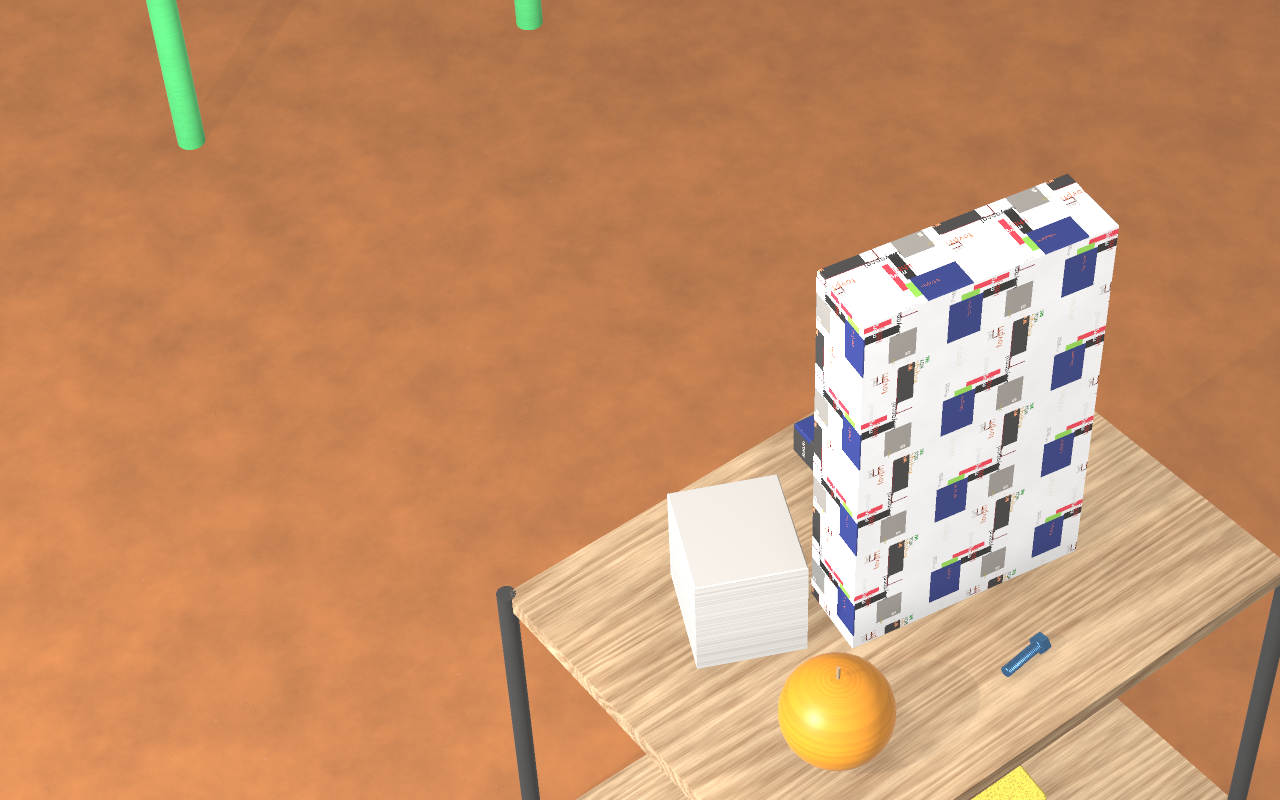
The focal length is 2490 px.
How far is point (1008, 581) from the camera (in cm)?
169.0
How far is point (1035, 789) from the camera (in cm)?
186.6
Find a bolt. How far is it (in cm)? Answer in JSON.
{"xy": [1027, 653], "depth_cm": 163.5}
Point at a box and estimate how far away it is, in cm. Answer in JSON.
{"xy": [956, 405], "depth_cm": 153.3}
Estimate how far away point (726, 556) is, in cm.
160.6
